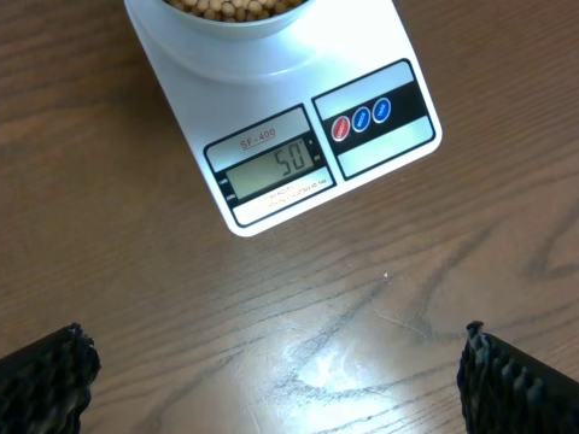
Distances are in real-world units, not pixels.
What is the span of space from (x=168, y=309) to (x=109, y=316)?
3.8 cm

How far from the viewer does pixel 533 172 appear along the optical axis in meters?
0.278

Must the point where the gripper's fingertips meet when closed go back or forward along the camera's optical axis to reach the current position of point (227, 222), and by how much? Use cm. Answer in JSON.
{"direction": "forward", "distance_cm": 14.6}

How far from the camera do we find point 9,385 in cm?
6.9

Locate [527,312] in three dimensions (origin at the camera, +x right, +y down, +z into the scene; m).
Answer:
(0.168, 0.068, 0.278)

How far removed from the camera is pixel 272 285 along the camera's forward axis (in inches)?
10.24

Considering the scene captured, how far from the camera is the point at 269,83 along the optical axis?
0.770ft

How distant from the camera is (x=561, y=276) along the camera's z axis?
0.921ft

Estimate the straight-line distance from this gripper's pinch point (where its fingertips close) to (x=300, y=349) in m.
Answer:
0.176

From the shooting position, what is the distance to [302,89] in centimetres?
23.8

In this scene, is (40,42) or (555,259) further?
(555,259)

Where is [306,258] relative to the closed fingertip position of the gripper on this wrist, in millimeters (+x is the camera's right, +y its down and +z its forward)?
(15, -6, 167)

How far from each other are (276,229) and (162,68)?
0.396 ft

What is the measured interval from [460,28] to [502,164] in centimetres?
9.9

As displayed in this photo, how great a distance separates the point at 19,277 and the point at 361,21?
10.55 inches

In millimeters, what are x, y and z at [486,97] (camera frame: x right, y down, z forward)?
(137, -83, 274)

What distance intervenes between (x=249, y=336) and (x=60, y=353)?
18.3 cm

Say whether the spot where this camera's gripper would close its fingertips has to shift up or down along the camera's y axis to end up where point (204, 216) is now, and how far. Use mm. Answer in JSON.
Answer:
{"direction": "up", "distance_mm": 34}

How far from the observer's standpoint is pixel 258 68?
0.728 ft

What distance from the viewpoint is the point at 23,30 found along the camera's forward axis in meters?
0.241

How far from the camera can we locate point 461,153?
27.2 centimetres

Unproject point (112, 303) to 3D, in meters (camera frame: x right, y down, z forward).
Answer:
(-0.114, 0.056, 0.250)

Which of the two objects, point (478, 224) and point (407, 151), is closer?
point (407, 151)

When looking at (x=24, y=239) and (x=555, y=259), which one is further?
(x=555, y=259)

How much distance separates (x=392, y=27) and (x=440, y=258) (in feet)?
0.507
